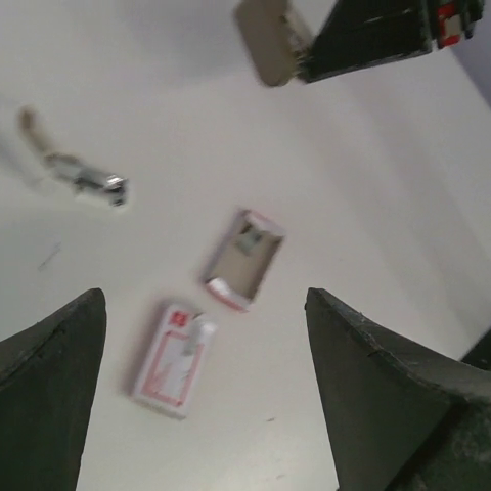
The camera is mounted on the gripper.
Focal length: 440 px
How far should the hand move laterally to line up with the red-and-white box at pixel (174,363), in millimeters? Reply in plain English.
The lateral shift required before the jaws line up with the red-and-white box at pixel (174,363) is 22 millimeters to the left.

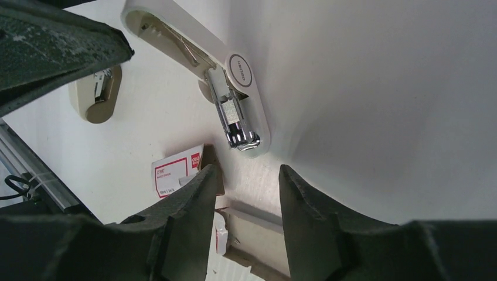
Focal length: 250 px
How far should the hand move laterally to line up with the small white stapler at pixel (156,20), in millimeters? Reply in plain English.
The lateral shift required before the jaws line up with the small white stapler at pixel (156,20) is 43 millimeters to the left.

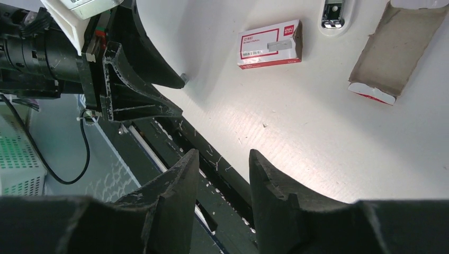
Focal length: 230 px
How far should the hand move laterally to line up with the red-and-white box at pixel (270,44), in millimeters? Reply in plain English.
The lateral shift required before the jaws line up with the red-and-white box at pixel (270,44) is 46 millimeters to the right.

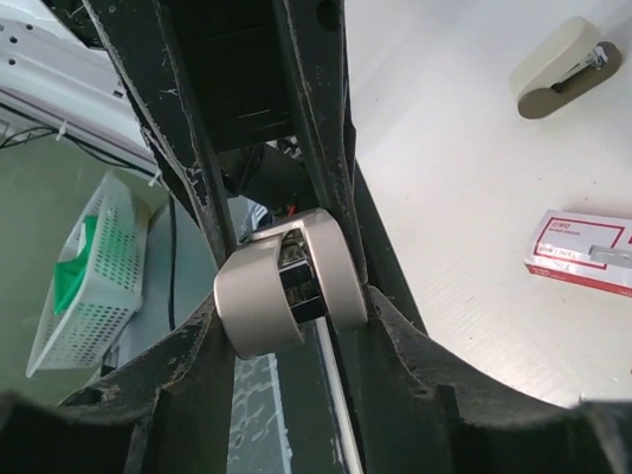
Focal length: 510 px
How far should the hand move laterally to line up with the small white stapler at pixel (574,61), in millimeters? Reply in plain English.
The lateral shift required before the jaws line up with the small white stapler at pixel (574,61) is 171 millimeters to the right.

